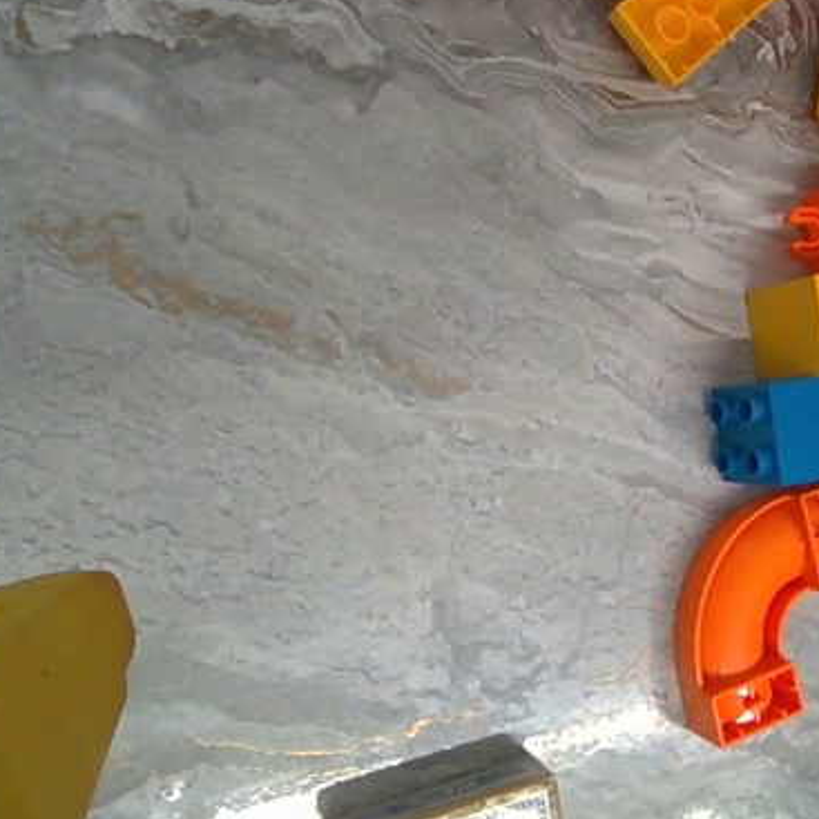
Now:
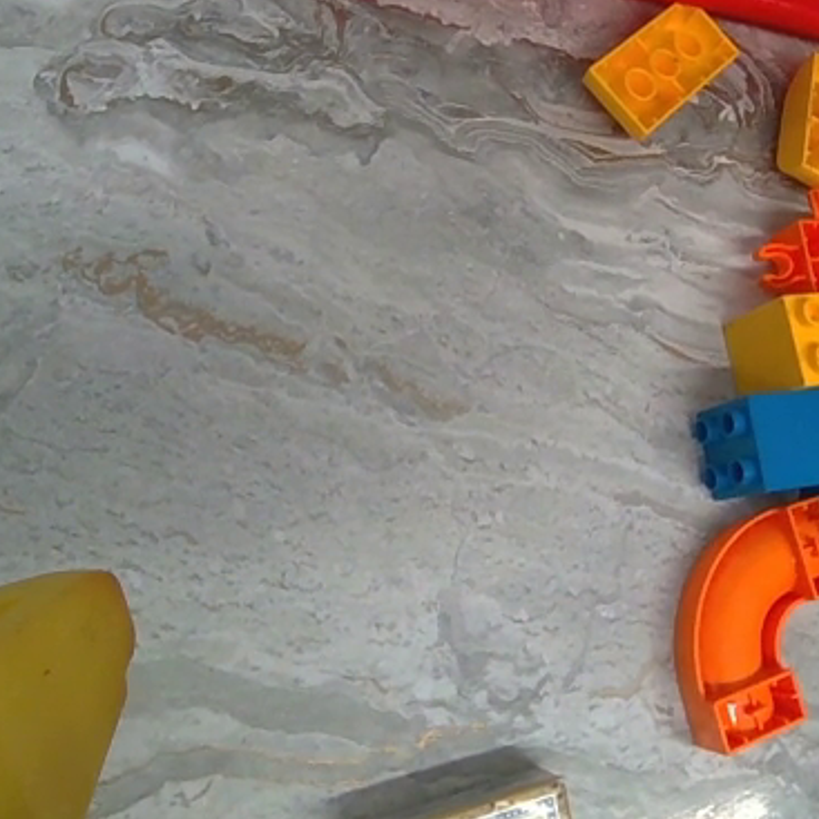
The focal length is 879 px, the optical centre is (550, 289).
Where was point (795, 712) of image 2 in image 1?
[793, 705]
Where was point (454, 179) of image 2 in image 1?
[461, 130]
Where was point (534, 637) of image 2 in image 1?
[531, 624]
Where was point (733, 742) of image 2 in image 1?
[728, 734]
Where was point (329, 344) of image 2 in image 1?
[320, 318]
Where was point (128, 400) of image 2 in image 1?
[102, 381]
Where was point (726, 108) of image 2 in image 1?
[765, 46]
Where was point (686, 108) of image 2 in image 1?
[722, 50]
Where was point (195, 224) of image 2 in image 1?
[172, 183]
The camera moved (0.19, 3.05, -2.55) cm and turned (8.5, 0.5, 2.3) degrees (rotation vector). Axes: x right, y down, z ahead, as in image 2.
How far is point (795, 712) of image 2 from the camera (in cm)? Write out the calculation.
In image 1: (793, 705)
Lens distortion: small
Corrected for the turn = (793, 705) rotated by (-8.5, -0.5, -2.3) degrees = (826, 865)
Shift in y = 865 - 712 = 153 px
Pixels from centre = 865 - 289 = 576 px
Depth = (focal length × move down - pixels from centre × move ahead) / shift = (879 × 3.05 - 576 × (-2.55)) / 153 = (2680.95 - (-1468.8)) / 153 = 4149.75 / 153 = 27.1 cm
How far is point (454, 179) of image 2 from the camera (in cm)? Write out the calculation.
In image 1: (461, 130)
Lens distortion: small
Corrected for the turn = (461, 130) rotated by (-8.5, -0.5, -2.3) degrees = (451, 266)
Shift in y = 266 - 179 = 87 px
Pixels from centre = 266 - 289 = -23 px
Depth = (focal length × move down - pixels from centre × move ahead) / shift = (879 × 3.05 - (-23) × (-2.55)) / 87 = (2680.95 - 58.65) / 87 = 2622.3 / 87 = 30.1 cm
